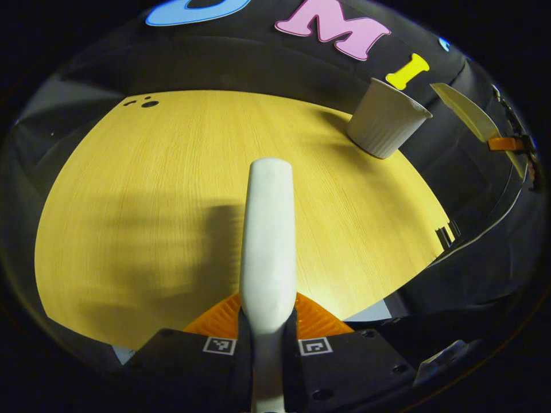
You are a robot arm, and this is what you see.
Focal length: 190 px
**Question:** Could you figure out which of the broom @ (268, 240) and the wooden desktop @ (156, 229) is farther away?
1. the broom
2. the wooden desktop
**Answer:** 2.

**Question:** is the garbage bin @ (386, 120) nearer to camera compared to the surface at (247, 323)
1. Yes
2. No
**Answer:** 2.

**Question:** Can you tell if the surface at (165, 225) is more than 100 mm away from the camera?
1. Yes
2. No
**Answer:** 1.

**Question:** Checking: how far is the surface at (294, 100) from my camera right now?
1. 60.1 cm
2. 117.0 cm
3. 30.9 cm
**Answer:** 1.

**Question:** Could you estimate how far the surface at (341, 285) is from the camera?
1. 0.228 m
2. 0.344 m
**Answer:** 1.

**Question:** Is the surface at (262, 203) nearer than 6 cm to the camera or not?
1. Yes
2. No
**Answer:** 2.

